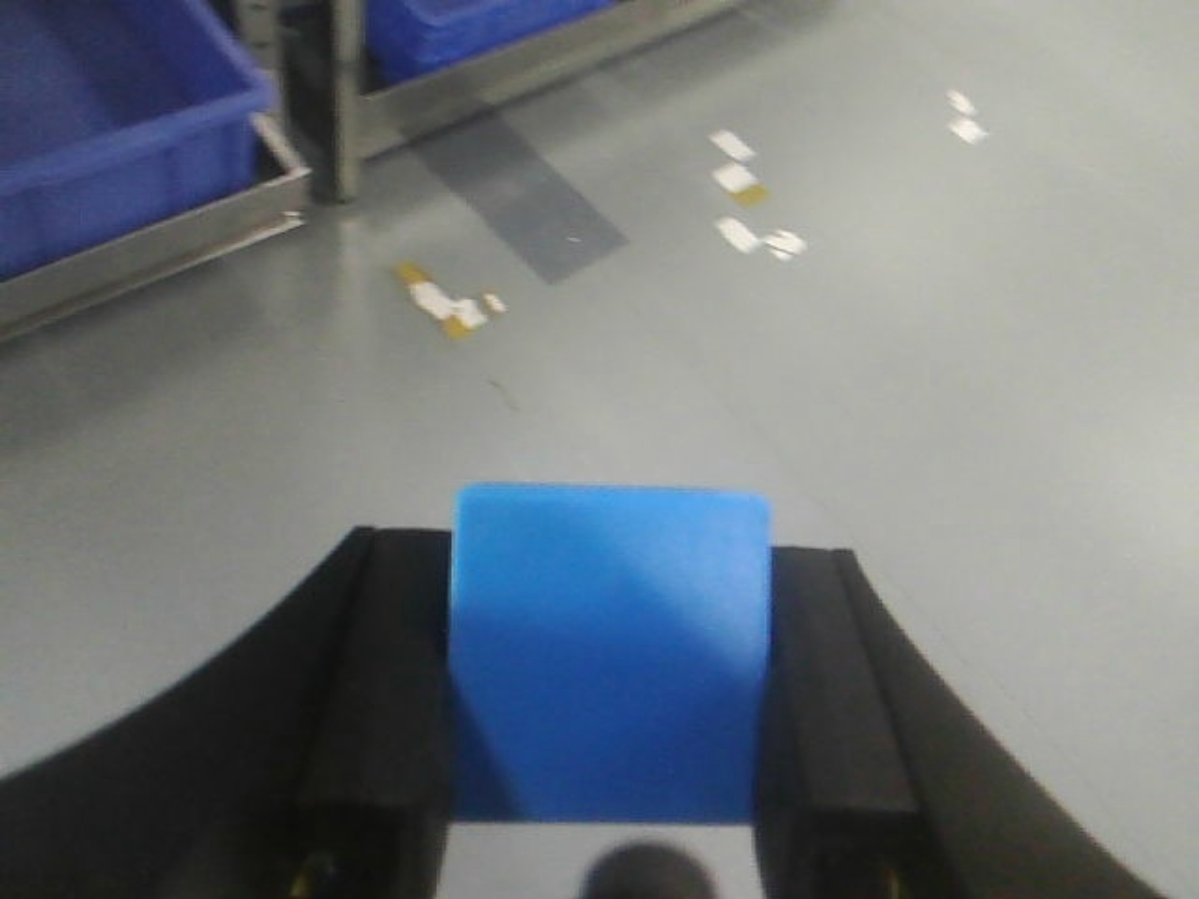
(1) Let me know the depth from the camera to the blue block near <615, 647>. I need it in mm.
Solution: About 99mm.
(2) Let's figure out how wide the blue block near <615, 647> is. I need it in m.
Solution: About 0.033m.
